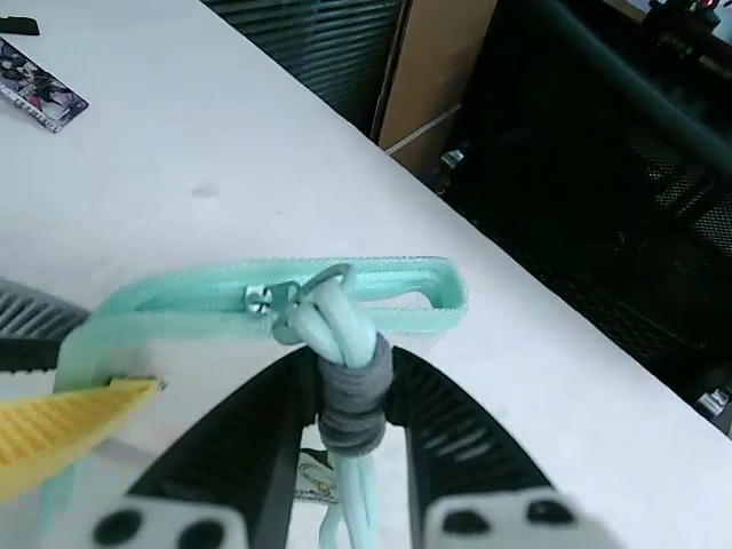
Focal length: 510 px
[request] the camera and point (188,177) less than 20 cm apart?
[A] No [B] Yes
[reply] A
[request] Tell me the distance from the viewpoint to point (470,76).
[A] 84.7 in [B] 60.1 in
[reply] B
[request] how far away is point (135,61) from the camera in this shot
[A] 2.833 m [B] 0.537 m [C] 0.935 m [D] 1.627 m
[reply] B
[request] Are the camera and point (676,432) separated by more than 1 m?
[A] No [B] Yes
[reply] A
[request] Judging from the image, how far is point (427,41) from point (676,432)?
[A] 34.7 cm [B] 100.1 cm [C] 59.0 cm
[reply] B
